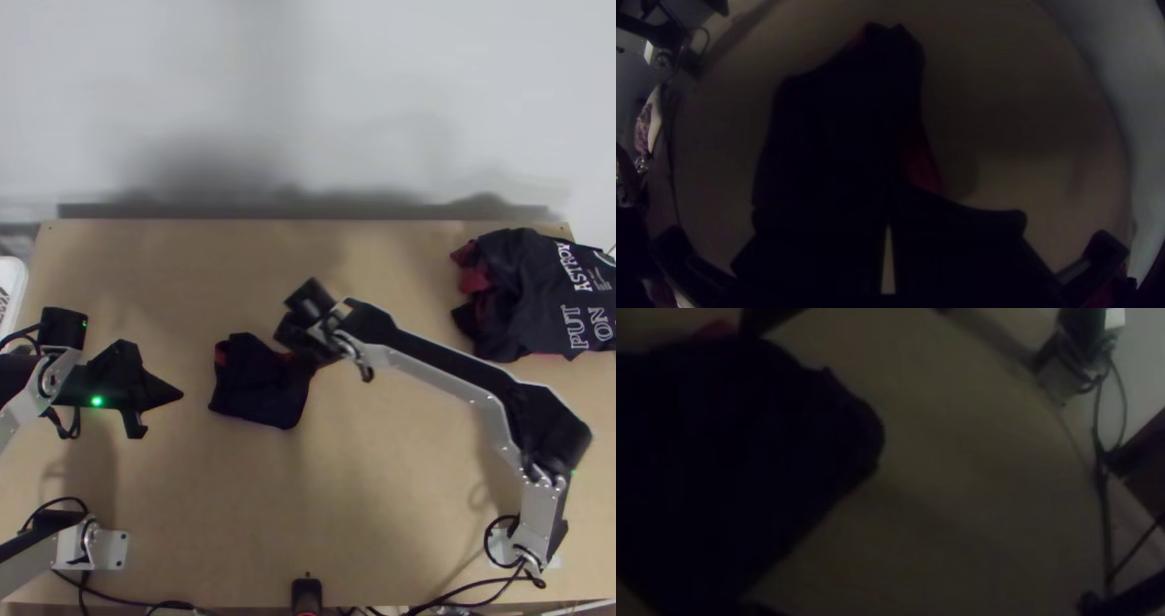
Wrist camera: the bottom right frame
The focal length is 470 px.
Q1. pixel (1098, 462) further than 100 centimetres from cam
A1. No.

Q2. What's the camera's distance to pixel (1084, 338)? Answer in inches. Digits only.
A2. 21.6

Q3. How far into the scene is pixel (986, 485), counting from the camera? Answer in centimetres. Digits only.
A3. 39.7

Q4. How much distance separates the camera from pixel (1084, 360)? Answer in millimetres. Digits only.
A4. 561

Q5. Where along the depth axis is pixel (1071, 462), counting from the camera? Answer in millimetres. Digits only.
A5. 517

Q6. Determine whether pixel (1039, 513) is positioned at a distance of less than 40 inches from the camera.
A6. Yes.

